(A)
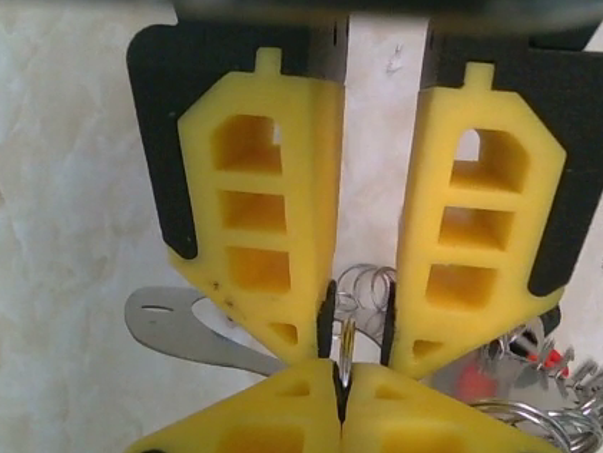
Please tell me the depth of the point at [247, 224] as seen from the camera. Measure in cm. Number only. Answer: 9.4
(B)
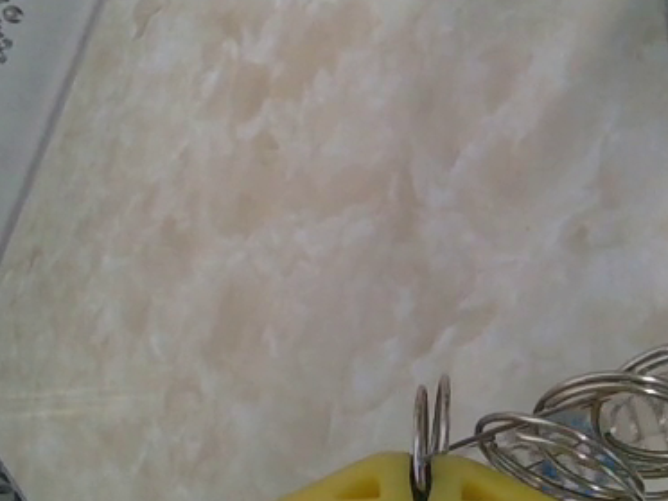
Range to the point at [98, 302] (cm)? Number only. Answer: 53.4
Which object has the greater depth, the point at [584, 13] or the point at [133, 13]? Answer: point at [133, 13]
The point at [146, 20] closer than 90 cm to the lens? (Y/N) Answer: Y
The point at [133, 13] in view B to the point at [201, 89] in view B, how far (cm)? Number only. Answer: 11.5
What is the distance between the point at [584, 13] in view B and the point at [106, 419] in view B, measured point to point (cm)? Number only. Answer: 40.4
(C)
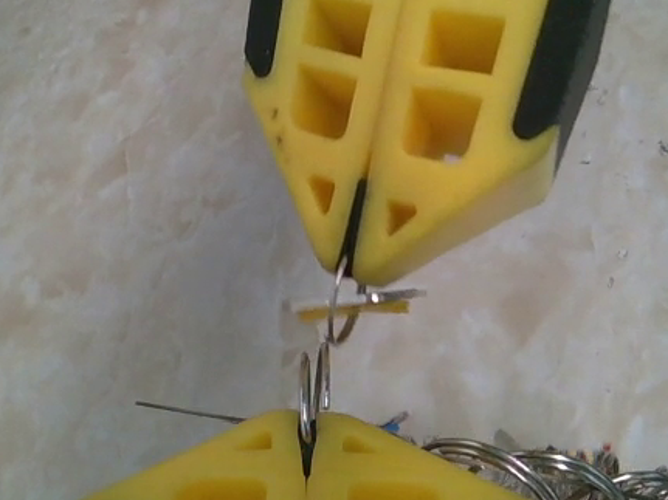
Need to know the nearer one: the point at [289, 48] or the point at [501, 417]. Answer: point at [289, 48]
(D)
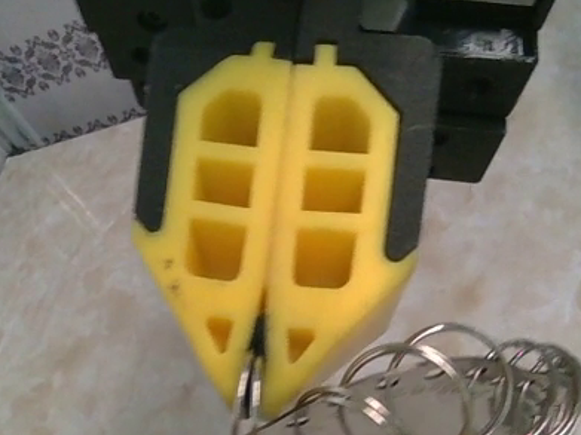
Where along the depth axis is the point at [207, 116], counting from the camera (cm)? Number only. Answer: 10.6
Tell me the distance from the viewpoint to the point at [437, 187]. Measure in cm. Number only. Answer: 46.9
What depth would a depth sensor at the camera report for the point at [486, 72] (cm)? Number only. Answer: 13.4
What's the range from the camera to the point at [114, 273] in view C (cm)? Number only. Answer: 39.4
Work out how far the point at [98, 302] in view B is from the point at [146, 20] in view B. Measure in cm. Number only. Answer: 21.2
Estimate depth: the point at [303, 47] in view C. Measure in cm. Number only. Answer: 9.4
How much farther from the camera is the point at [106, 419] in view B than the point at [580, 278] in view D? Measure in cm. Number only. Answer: 13.7
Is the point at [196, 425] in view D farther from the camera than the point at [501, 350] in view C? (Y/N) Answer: Y
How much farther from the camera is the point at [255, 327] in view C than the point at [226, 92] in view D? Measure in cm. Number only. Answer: 24.2
